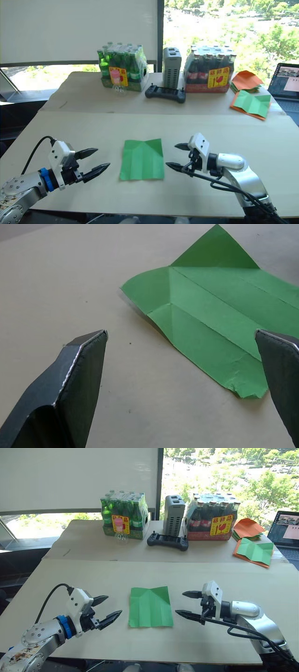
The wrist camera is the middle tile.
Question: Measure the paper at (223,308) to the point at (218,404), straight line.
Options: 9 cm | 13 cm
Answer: 9 cm

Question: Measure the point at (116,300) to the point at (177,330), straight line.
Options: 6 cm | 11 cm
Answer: 6 cm

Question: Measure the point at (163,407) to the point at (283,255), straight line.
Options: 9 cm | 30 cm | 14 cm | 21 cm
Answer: 21 cm

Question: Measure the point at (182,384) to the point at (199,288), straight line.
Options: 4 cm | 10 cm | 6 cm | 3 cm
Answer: 10 cm

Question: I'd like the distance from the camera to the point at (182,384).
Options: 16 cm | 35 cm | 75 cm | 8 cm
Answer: 16 cm

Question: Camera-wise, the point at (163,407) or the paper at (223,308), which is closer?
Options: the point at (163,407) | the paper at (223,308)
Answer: the point at (163,407)

